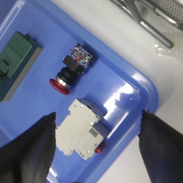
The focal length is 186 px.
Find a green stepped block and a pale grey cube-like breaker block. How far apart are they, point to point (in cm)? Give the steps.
Green stepped block: at (7, 69), depth ≈ 31.3 cm
Pale grey cube-like breaker block: at (83, 129), depth ≈ 26.8 cm
Offset across the image ≈ 15.7 cm
Depth offset = 31.3 − 26.8 = 4.5 cm
Straight-line distance = √(offset across the image² + depth offset²) = √(15.7² + 4.5²) = 16.3 cm
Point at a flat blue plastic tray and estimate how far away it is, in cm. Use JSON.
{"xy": [134, 85], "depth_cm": 27.9}
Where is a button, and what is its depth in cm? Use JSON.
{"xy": [71, 69], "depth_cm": 28.1}
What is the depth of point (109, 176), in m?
0.29
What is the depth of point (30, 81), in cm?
33.7
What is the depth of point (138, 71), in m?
0.26
